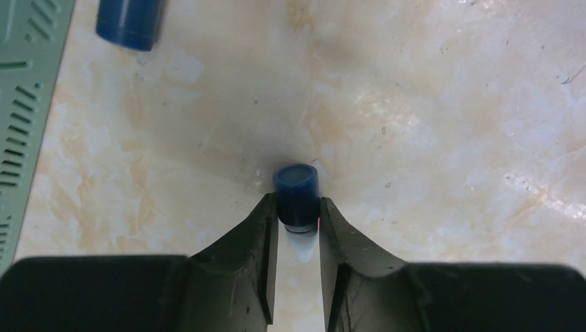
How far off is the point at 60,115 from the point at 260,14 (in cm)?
11.1

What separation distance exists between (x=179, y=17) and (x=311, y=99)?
0.07m

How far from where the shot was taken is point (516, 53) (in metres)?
0.12

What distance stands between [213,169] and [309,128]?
0.05 meters

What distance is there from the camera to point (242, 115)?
0.14 meters

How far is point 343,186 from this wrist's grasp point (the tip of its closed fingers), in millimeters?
25

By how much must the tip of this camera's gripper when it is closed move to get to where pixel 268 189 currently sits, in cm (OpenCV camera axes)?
(-1.5, -0.7, 0.6)

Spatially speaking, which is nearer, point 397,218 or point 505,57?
point 505,57

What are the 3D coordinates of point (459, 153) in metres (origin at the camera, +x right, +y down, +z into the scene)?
(0.077, -0.006, 0.142)

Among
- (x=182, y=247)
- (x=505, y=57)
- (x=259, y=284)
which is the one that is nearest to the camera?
(x=259, y=284)

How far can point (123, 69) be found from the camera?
0.14 m

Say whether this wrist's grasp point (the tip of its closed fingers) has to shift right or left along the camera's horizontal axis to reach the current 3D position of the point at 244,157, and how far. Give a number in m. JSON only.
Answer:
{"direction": "left", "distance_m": 0.026}

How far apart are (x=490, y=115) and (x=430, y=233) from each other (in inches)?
2.61

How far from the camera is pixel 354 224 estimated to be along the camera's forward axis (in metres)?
0.16

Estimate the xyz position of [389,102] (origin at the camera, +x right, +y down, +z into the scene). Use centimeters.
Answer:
(4.1, -2.9, 13.5)

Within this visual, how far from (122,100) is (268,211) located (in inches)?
3.53

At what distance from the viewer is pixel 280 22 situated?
125 millimetres

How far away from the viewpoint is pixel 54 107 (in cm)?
14.4

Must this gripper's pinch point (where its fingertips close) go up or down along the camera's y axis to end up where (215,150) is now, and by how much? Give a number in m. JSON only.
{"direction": "up", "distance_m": 0.027}

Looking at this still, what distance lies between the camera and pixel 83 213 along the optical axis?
168 millimetres

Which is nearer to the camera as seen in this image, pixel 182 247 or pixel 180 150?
pixel 180 150

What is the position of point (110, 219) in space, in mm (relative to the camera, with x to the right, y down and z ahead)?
(-107, 30, 168)

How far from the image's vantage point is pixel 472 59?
0.13 meters

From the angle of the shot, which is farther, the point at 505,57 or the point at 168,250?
the point at 168,250

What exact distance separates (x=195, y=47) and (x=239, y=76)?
0.02 m

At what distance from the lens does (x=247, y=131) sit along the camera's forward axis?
14.4 centimetres

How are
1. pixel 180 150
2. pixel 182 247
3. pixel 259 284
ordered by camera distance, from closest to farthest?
pixel 259 284 < pixel 180 150 < pixel 182 247
